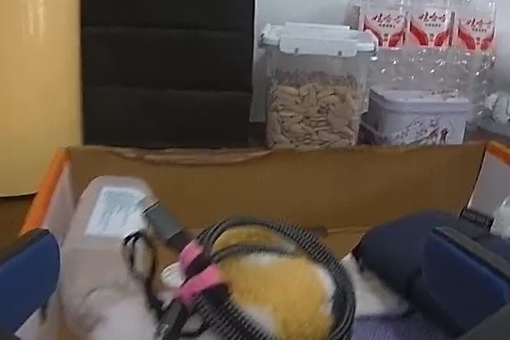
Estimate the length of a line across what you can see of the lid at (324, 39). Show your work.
Physical size: about 12.0 cm
Edge pixels: (260, 37), (375, 42)
Size in the image = sqrt((375 - 260)^2 + (42 - 37)^2) = 115 px
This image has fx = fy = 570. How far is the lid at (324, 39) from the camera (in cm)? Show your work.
Depth = focal length * physical size / size in the image = 570 * 12.0 / 115 = 59.5 cm
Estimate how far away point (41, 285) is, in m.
0.120
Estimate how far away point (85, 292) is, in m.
0.260
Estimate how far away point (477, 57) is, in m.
0.681
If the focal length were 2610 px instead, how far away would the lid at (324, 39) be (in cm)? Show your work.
Depth = focal length * physical size / size in the image = 2610 * 12.0 / 115 = 272.3 cm
